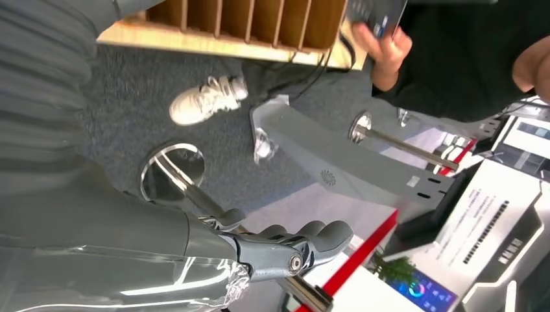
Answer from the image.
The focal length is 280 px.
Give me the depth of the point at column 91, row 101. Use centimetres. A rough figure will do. 91 centimetres.
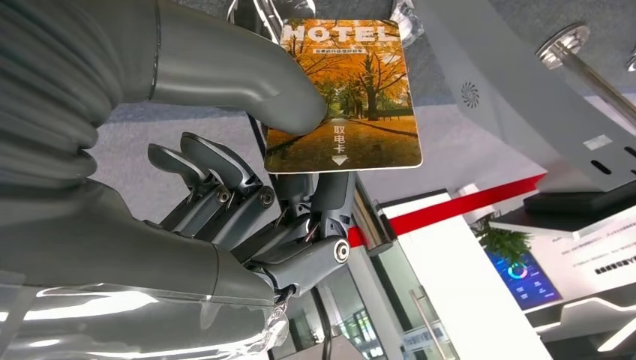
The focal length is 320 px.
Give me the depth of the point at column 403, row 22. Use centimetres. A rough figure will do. 129 centimetres.
